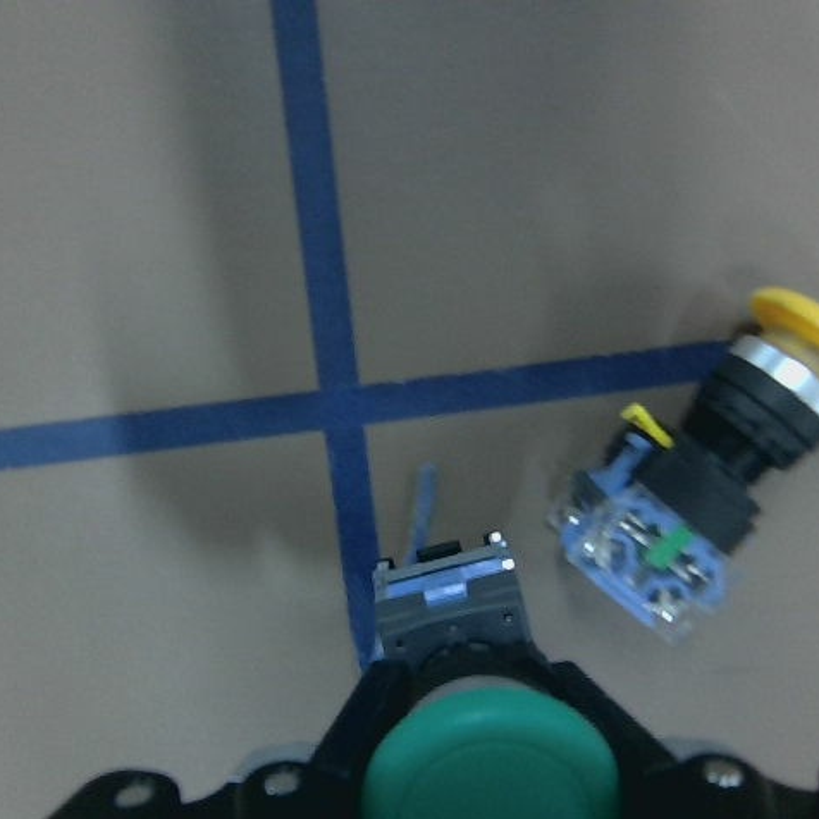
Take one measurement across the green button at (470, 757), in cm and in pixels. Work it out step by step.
Real span ≈ 3.4 cm
Opposite edges: (374, 757), (613, 757)
Span in pixels = 613 − 374 = 239 px
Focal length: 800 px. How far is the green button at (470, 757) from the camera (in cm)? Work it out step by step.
Depth = focal length × real span / span in pixels = 800 × 3.4 / 239 = 11.4 cm
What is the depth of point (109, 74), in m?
0.180
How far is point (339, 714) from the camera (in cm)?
12.9
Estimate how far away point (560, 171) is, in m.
0.192
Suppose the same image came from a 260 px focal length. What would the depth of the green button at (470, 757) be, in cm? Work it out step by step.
Depth = focal length × real span / span in pixels = 260 × 3.4 / 239 = 3.7 cm
